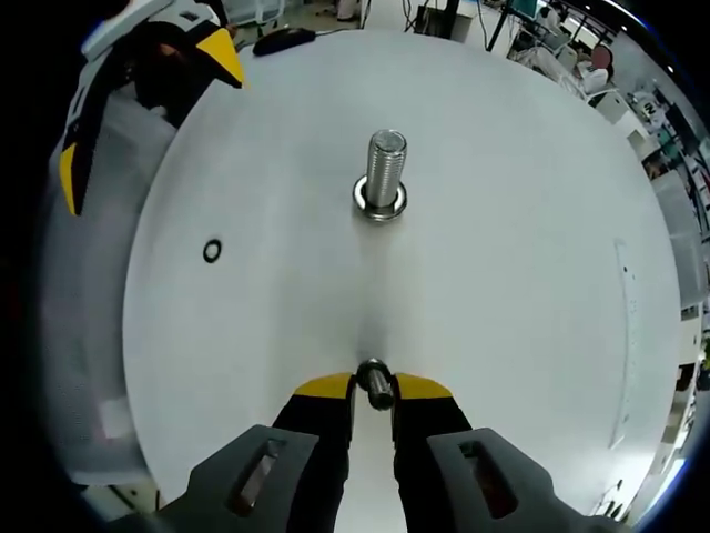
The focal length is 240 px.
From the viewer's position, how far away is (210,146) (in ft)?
0.59

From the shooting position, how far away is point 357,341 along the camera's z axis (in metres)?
0.14

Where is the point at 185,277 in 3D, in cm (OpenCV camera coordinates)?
(-14.0, 0.4, 14.7)

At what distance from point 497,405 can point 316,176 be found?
0.719 feet

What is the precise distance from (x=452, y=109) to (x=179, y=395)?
0.37 metres

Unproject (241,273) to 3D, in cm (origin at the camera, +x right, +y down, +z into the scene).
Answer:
(-8.6, 0.1, 14.9)

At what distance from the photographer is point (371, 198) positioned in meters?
0.14

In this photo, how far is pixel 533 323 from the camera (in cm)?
14.4

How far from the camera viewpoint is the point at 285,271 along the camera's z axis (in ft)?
0.49

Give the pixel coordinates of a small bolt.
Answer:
[374,384]

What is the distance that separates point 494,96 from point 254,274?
1.157 ft

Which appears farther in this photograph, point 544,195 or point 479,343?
point 544,195

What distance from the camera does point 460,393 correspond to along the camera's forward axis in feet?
0.43

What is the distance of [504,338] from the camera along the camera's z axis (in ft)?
0.46

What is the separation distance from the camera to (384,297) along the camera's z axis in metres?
0.15

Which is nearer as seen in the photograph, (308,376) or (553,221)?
(308,376)

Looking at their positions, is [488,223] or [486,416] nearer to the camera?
[486,416]

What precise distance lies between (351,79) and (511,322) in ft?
0.97
